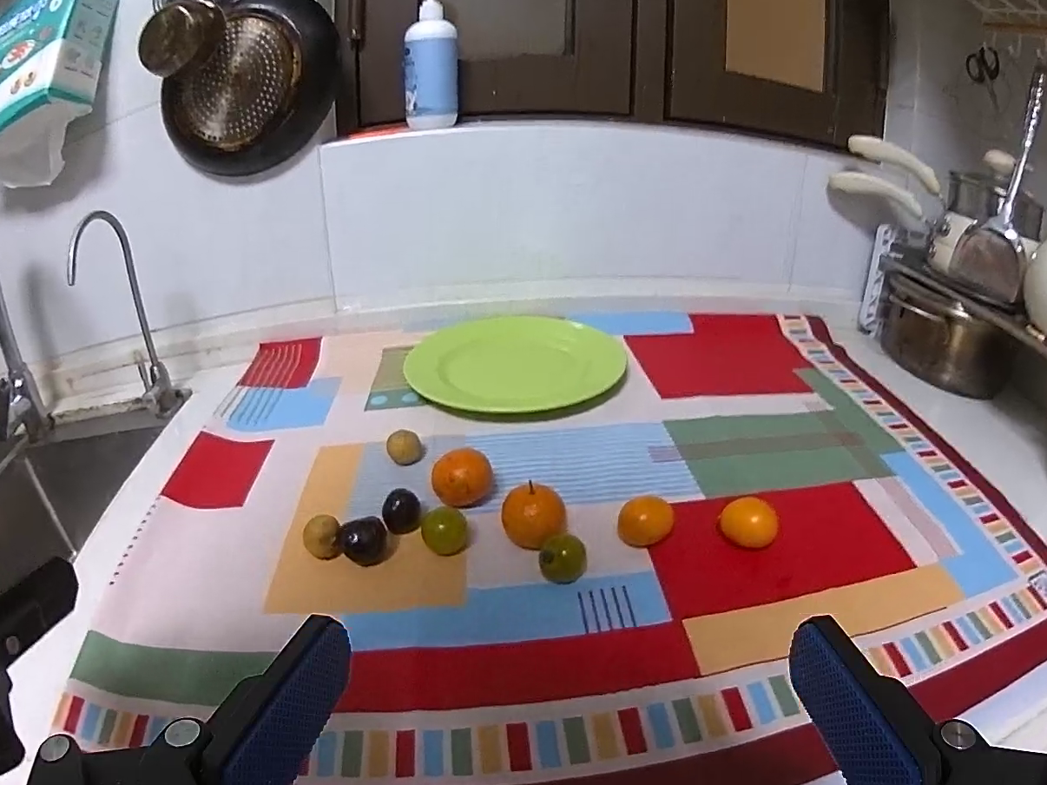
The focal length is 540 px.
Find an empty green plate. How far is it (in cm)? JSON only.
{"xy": [516, 376], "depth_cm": 51.7}
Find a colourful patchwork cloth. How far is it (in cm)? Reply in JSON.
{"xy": [737, 645], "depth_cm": 26.7}
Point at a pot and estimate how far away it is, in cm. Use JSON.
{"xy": [945, 350], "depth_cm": 52.5}
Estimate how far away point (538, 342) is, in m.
0.576
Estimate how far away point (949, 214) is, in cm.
49.1
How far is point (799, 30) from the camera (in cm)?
50.9
